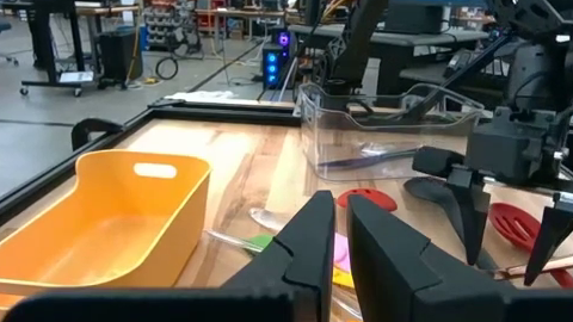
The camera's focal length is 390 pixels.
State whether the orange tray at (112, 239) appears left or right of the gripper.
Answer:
Easy: left.
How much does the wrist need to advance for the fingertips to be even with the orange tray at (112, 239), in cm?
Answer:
Approximately 24.2 cm.
